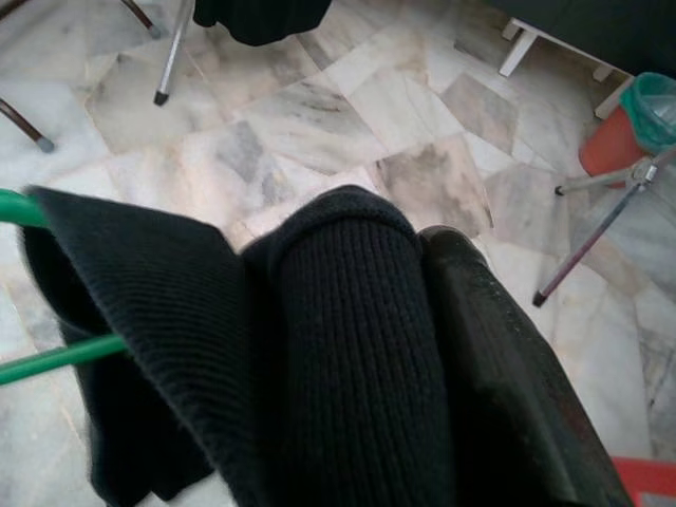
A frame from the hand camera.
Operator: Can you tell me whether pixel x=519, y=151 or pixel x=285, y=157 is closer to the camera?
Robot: pixel x=285, y=157
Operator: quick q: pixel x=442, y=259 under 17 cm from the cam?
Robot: yes
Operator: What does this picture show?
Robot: It shows dark ribbed cloth seen from above over a marble-patterned floor, with green rods on the left and a lined reddish bin on the right.
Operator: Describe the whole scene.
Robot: Dark ribbed fabric fills the lower middle of the view, with a dark, smooth object beside it on the right and green rods at the left edge. Below is a floor of irregular marble-like pieces in white, grey and beige. Around the top and right are thin metal legs, some dark cloth and a reddish bin with a green liner.
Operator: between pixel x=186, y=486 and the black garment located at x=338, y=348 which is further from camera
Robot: pixel x=186, y=486
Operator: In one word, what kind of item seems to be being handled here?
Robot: Fabric
